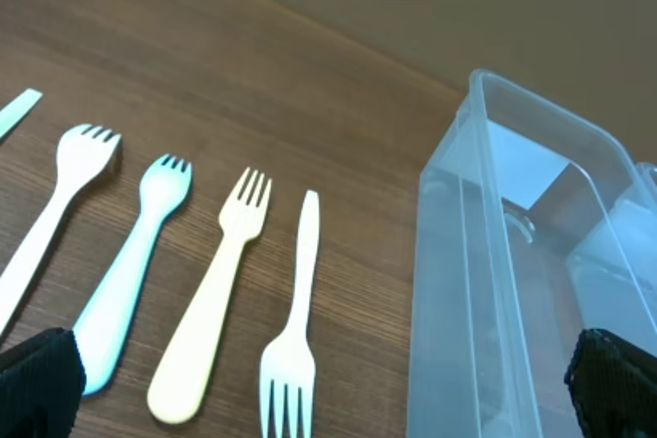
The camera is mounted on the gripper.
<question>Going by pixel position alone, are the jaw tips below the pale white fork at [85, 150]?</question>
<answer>Yes.</answer>
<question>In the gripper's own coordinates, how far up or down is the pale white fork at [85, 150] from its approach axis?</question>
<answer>0.043m down.</answer>
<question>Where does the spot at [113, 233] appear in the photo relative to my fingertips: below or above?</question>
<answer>Above.</answer>
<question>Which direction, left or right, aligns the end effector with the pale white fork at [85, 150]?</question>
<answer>Left.</answer>
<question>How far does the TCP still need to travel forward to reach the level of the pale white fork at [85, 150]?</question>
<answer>0.189m.</answer>
